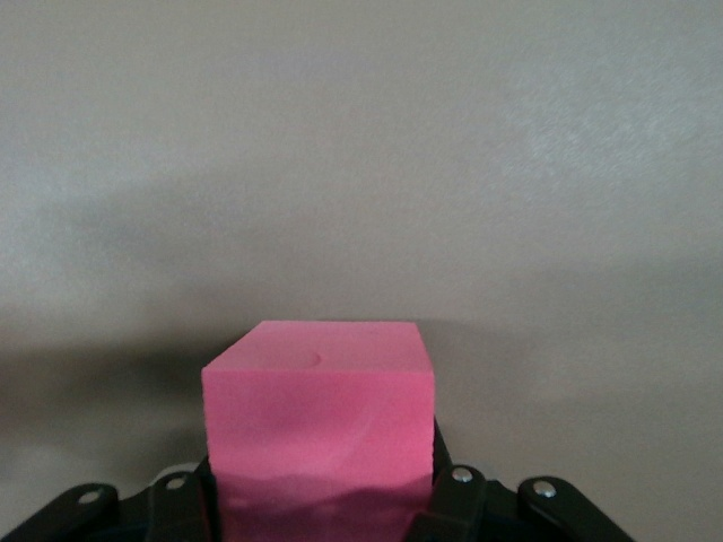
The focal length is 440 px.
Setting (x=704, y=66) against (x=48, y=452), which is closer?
(x=704, y=66)

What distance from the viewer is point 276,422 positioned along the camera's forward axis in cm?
11.2

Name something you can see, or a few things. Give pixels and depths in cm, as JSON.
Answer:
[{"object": "red block", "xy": [320, 417], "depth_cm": 11.2}]

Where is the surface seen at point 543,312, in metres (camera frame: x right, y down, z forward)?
(0.079, 0.017, 0.193)

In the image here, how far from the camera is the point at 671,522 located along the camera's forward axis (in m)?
0.192

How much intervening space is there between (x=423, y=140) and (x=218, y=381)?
135 mm

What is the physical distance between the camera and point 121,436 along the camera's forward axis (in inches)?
8.41

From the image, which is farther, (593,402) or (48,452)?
(48,452)

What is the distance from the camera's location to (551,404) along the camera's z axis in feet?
0.638

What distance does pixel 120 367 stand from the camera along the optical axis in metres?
0.210

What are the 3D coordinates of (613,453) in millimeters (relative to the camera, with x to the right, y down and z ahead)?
(111, 80, 193)

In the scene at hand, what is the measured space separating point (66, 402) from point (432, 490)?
0.194 meters

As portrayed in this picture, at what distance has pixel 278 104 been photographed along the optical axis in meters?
0.199

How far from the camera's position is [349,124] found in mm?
196

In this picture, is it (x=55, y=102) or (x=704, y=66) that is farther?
(x=55, y=102)

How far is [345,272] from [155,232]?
0.300 feet

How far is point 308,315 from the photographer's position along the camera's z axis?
0.203 meters
